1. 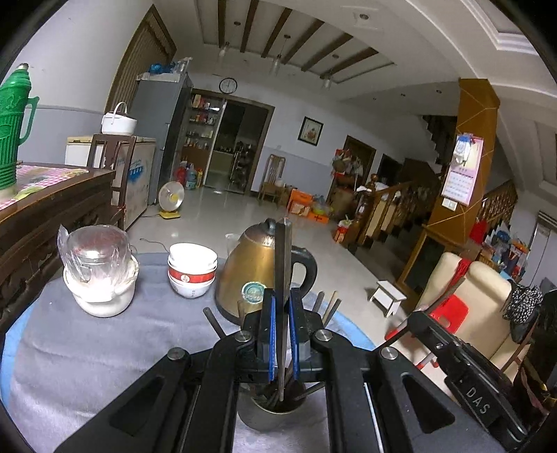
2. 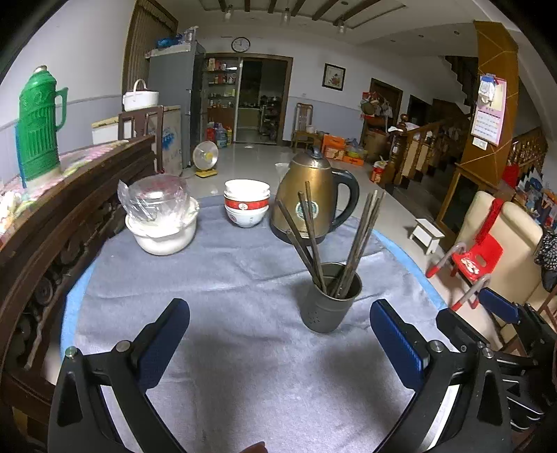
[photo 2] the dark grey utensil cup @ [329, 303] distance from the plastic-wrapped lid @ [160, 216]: 0.34 m.
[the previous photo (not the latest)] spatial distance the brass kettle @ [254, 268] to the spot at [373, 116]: 5.53 m.
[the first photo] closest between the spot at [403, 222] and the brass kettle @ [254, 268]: The brass kettle @ [254, 268].
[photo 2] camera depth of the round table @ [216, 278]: 0.41 m.
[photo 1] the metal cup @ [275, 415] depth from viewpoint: 0.20 m.
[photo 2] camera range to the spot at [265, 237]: 0.54 m.
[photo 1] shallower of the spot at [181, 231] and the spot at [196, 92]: The spot at [181, 231].
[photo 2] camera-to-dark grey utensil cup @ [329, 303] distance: 0.29 m.
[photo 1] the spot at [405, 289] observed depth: 1.92 m.
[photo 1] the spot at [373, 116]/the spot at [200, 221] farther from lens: The spot at [373, 116].
